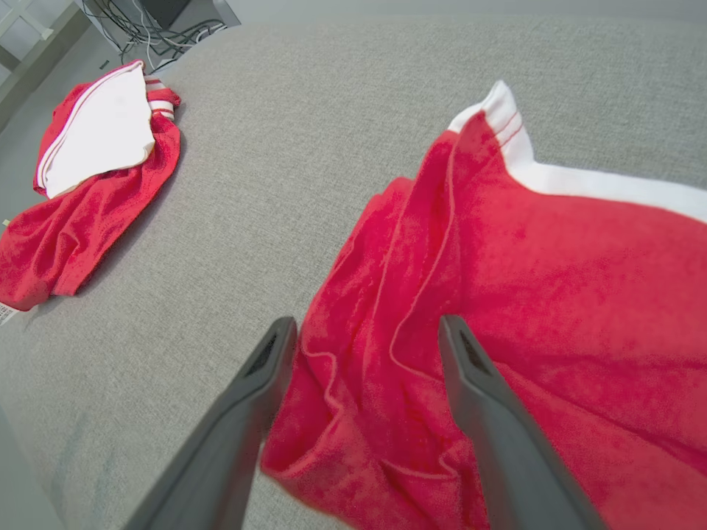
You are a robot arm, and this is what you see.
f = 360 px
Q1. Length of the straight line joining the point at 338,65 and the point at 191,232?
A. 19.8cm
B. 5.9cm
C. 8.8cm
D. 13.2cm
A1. A

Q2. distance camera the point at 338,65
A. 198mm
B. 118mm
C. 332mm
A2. C

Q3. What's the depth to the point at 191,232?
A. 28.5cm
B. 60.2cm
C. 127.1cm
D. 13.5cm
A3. A

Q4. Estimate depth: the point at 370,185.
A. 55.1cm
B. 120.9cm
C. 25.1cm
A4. C

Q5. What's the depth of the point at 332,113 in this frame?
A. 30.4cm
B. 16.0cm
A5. A

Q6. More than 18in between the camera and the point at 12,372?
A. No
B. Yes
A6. A

